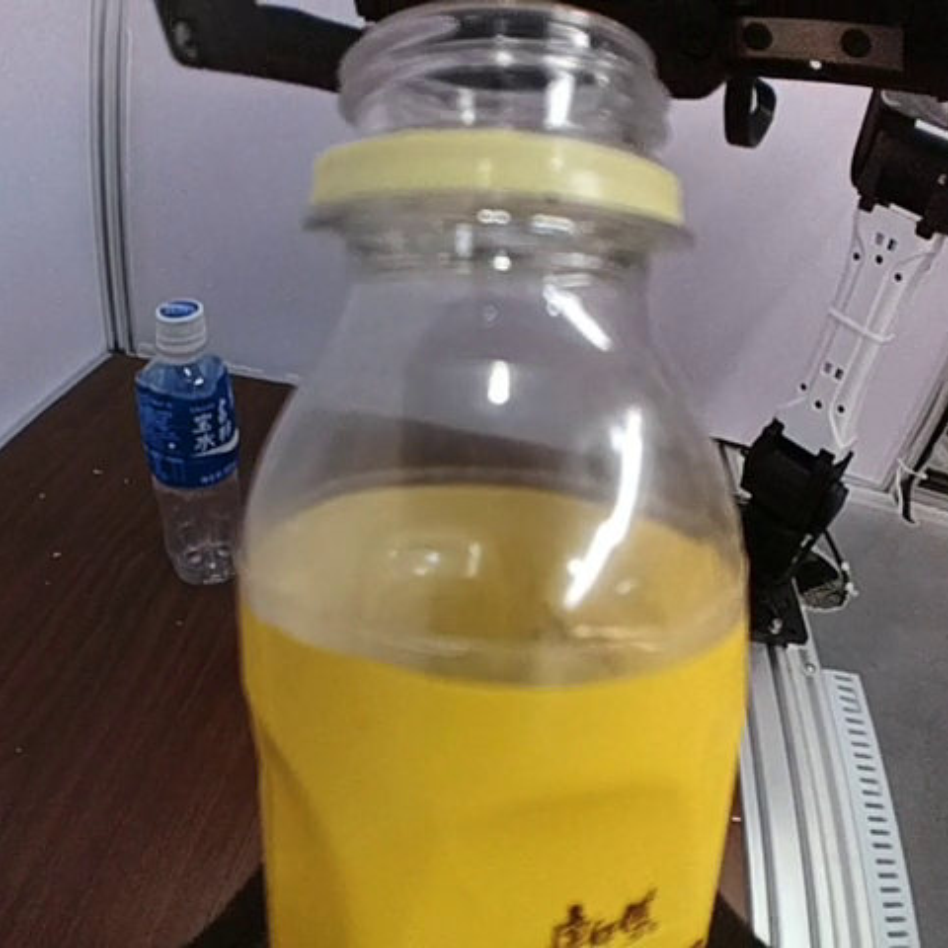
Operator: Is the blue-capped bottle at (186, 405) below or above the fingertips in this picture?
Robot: Above
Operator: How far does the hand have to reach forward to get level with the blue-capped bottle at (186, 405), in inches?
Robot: 11.7 inches
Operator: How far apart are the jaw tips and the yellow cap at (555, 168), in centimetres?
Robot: 9.1 centimetres
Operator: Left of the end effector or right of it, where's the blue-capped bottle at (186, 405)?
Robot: Left
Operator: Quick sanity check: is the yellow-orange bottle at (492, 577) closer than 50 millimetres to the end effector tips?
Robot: No
